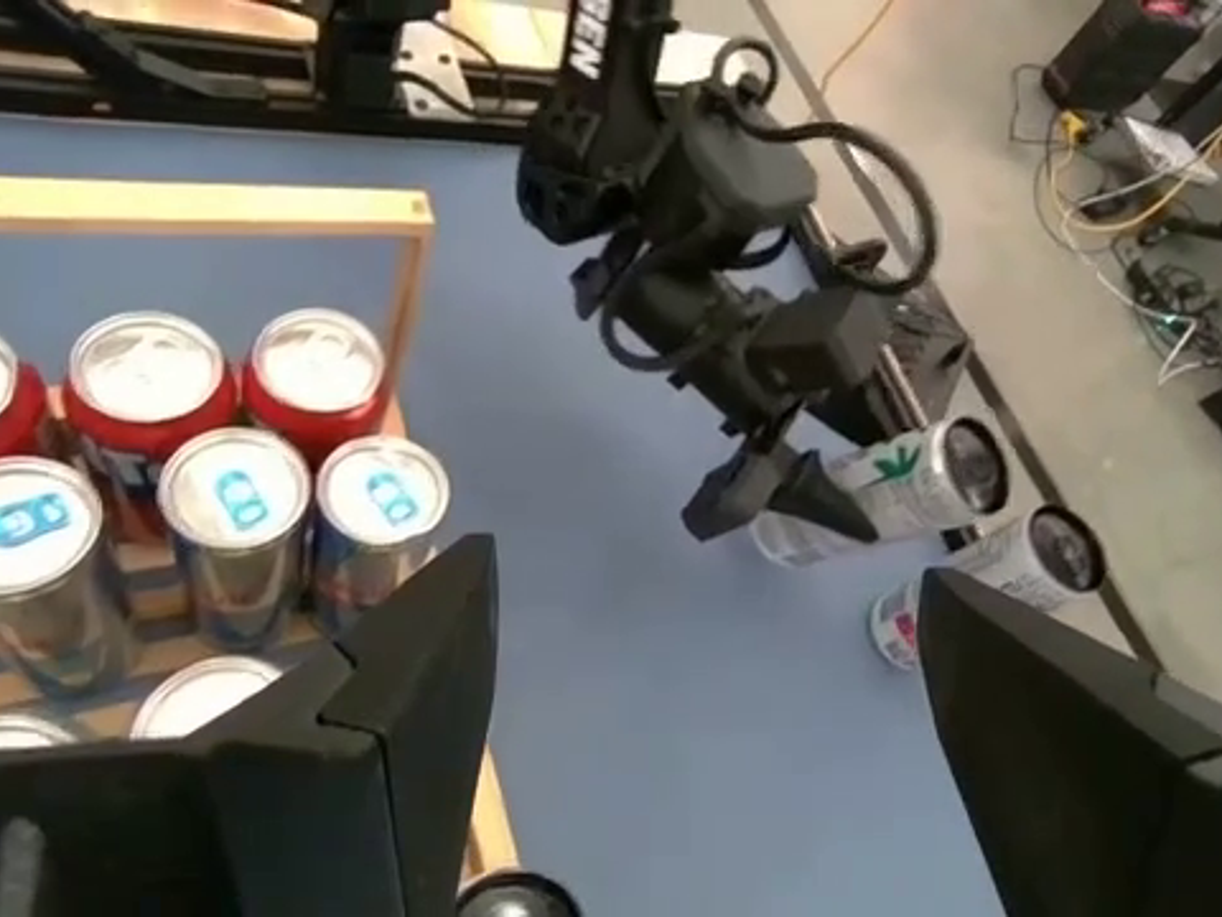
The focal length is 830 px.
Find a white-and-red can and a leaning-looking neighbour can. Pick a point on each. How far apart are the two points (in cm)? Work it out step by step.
White-and-red can: pixel (148, 393), depth ≈ 33.6 cm
Leaning-looking neighbour can: pixel (232, 492), depth ≈ 31.8 cm
Difference in the image plane ≈ 6.0 cm
Depth difference = 33.6 − 31.8 = 1.8 cm
Total distance = √(difference in the image plane² + depth difference²) = √(6.0² + 1.8²) = 6.3 cm
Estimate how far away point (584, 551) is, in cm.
53.8
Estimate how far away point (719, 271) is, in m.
0.408
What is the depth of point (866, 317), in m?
0.418
